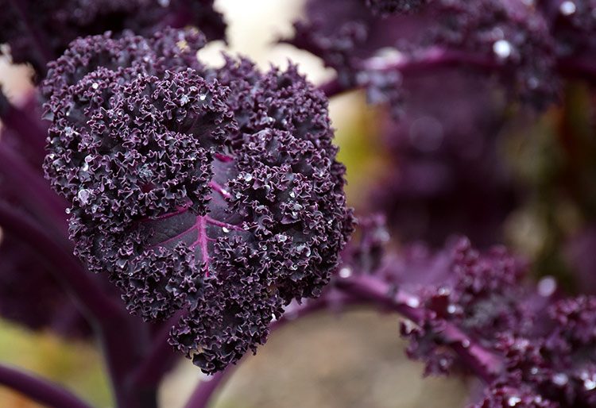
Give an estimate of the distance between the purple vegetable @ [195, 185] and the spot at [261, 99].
6.3 centimeters.

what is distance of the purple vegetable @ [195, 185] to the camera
52.8 centimeters.

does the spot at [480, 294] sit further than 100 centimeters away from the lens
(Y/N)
N.

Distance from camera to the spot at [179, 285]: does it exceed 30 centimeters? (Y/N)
Y.

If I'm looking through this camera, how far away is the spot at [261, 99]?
56.5 centimeters.

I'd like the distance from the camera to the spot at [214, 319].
52.6 centimeters.

